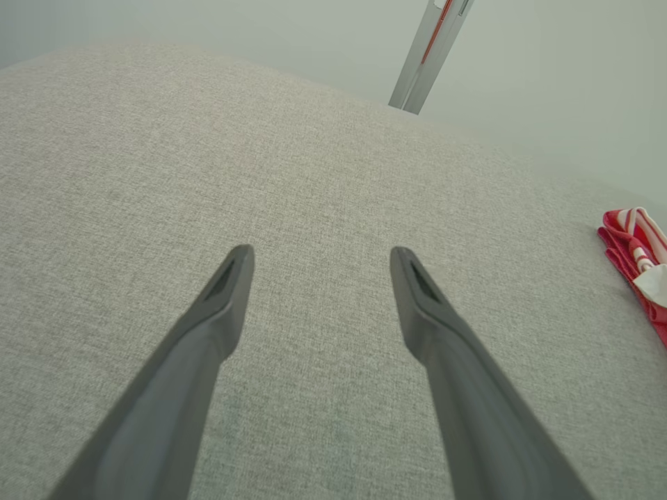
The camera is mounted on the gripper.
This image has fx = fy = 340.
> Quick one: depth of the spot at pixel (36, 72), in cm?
I'd estimate 28.1 cm.
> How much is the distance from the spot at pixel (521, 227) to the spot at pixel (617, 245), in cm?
~9.0 cm
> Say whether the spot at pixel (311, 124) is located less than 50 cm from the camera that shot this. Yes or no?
yes
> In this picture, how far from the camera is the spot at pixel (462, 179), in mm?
Roughly 325 mm.
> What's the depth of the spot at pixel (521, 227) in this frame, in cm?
Somewhere near 29.4 cm.
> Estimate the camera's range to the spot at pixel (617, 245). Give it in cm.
30.2 cm, roughly.
